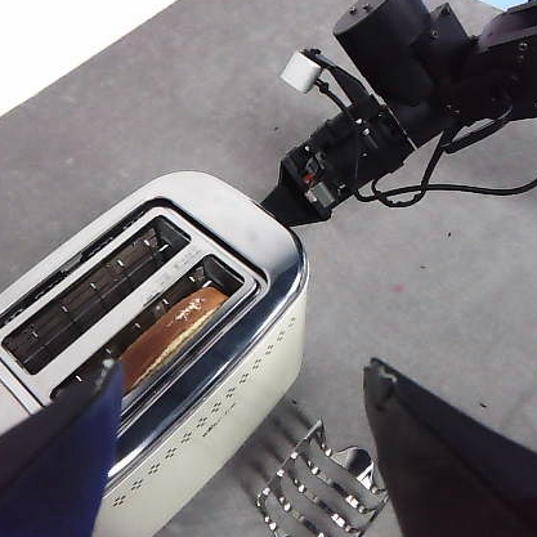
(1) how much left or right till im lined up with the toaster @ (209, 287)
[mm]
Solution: left: 24 mm
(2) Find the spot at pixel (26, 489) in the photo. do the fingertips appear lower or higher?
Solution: higher
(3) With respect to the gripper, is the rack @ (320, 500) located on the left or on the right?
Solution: right
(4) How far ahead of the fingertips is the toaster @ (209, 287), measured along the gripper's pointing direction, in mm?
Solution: 258 mm
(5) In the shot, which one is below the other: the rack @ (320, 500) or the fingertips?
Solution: the rack @ (320, 500)
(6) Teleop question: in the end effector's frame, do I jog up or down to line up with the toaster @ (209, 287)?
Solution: down
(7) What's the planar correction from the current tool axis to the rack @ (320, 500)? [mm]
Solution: right: 63 mm / down: 284 mm
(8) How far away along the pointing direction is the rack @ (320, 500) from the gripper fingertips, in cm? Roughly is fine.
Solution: 27 cm
